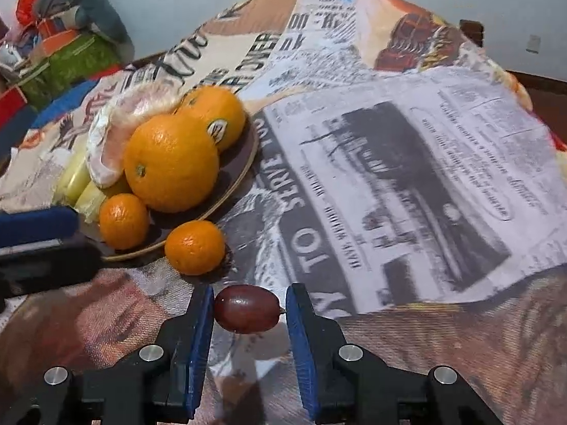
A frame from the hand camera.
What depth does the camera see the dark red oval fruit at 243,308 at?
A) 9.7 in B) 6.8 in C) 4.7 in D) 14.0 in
C

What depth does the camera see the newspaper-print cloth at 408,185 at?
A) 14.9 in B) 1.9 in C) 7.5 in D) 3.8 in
C

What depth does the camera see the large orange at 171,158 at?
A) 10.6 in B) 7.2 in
B

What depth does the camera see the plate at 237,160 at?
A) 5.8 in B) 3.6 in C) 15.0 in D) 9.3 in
D

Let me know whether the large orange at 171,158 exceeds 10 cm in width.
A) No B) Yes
A

